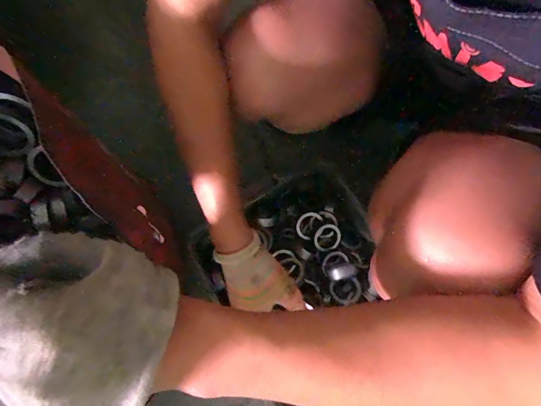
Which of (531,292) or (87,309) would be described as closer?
(87,309)

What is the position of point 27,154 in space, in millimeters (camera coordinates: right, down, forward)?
(-265, -53, 326)

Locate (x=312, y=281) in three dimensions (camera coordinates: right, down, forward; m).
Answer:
(0.073, 0.140, 0.563)

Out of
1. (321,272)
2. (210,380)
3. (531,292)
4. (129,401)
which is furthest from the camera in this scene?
(321,272)

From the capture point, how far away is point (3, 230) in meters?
0.327

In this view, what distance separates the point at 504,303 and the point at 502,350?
3.7cm

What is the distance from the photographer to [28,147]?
0.324 metres

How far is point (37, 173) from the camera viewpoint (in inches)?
13.32

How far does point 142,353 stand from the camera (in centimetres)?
15.1

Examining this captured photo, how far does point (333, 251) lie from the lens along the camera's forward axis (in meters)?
0.586

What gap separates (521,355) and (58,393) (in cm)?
23.6

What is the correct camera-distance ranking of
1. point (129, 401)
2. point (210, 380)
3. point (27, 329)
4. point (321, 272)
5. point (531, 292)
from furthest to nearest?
point (321, 272)
point (531, 292)
point (210, 380)
point (129, 401)
point (27, 329)

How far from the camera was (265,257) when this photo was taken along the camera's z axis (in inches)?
12.98

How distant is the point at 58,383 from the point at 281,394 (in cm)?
11.8

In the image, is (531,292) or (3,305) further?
(531,292)

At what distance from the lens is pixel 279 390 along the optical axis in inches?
7.23

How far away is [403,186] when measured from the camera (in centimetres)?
31.7

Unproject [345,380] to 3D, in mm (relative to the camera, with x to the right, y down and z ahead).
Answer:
(43, 102, 183)

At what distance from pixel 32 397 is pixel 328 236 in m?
0.523

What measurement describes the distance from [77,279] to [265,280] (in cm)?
21.2

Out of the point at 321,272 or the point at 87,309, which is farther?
the point at 321,272

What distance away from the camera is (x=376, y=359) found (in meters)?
0.188

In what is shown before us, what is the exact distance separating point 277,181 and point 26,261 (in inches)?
18.58
